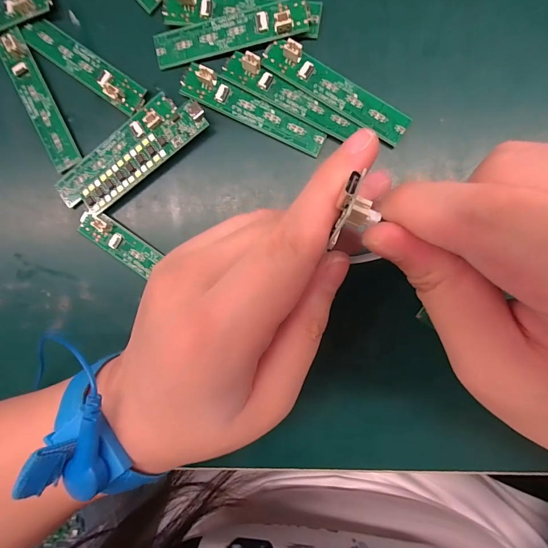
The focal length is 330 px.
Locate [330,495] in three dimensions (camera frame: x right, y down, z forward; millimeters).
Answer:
(41, 160, 235)

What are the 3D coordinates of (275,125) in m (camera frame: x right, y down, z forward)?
(0.001, -0.080, 0.176)

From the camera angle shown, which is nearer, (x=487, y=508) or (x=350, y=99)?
(x=350, y=99)

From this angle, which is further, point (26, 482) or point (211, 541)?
point (211, 541)

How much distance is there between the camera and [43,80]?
0.189 meters

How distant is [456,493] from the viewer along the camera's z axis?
0.250 meters

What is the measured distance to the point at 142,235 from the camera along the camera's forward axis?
0.189 meters

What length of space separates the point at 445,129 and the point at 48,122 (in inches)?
8.71

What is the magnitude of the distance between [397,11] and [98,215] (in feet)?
0.638

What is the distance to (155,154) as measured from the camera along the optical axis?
0.589 feet

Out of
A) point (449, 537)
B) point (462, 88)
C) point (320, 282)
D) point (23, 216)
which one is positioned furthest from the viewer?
point (449, 537)

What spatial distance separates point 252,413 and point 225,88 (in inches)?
6.37

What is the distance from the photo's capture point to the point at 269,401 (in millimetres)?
108

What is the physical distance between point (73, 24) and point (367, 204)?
8.17 inches

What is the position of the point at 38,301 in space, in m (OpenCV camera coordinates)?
(-0.142, 0.016, 0.197)

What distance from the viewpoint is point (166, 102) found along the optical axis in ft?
0.591

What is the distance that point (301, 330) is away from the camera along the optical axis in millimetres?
107

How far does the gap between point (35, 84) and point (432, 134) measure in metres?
0.224

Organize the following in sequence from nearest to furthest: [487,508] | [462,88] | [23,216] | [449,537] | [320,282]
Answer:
1. [320,282]
2. [462,88]
3. [23,216]
4. [449,537]
5. [487,508]

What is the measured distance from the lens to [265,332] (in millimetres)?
91

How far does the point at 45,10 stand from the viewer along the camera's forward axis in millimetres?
182

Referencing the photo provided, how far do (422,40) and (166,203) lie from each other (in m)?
0.162

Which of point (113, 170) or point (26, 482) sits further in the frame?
point (113, 170)
